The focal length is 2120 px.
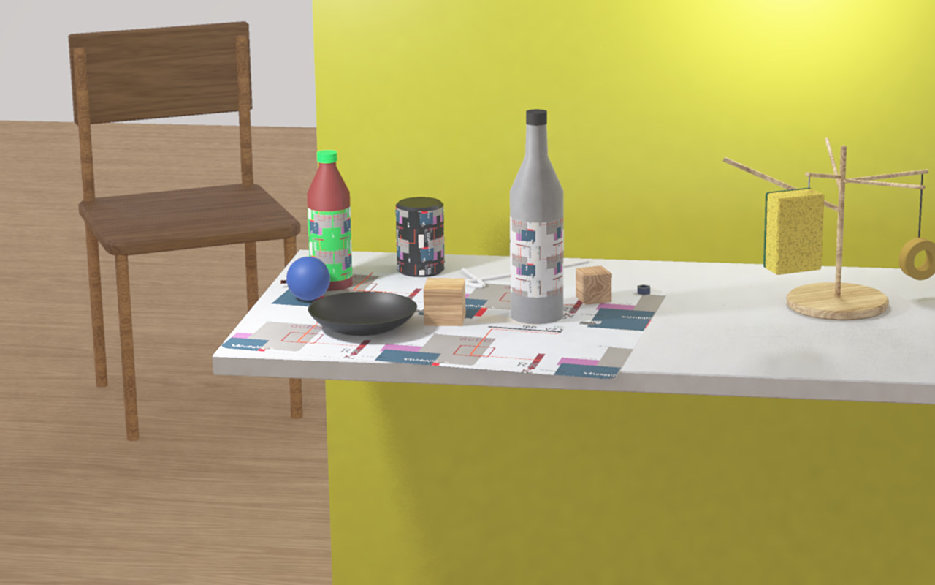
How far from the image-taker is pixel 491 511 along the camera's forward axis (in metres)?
3.69

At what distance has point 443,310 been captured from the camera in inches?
118.36

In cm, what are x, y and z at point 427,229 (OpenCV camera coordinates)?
(-6.1, -9.5, 321.9)

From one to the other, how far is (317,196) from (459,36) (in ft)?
1.52

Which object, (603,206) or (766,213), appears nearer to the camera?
(766,213)

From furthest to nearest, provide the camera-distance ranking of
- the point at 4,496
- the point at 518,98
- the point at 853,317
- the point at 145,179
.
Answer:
the point at 145,179 → the point at 4,496 → the point at 518,98 → the point at 853,317

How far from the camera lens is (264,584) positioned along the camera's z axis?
157.69 inches

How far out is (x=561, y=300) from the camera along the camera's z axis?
9.935ft

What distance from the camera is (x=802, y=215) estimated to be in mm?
2892

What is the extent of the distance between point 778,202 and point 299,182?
13.740ft

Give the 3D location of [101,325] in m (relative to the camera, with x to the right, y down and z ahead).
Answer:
(-0.871, 0.079, 5.029)

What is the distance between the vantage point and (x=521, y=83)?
346.0 centimetres

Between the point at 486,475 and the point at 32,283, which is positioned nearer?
the point at 486,475

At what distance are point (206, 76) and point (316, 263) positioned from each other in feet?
6.38

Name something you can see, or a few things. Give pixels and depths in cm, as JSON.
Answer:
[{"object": "nut", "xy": [643, 289], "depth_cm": 313.8}]

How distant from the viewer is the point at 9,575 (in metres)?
4.06

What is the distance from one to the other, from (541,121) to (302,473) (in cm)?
176.0

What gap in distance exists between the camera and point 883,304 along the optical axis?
9.977 ft
